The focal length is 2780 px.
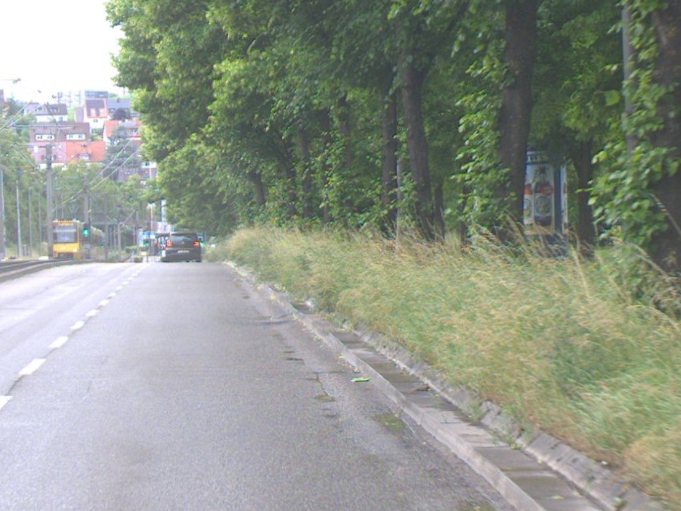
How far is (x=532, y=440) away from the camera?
1674 cm

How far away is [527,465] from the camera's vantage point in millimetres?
15363

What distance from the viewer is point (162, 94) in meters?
79.3

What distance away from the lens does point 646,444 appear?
13.1 m

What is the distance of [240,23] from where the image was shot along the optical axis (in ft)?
142

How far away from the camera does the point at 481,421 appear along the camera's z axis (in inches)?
757

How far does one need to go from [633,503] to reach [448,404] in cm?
852

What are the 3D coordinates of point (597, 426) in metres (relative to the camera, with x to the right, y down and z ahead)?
(1.35, 0.89, 14.68)

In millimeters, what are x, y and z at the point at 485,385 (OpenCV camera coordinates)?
(1047, 937, 20245)

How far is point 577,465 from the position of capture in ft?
48.5

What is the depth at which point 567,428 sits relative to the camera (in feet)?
51.6

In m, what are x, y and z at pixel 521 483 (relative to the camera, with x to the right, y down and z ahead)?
(0.94, 1.18, 14.54)

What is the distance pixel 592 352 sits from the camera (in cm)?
1562
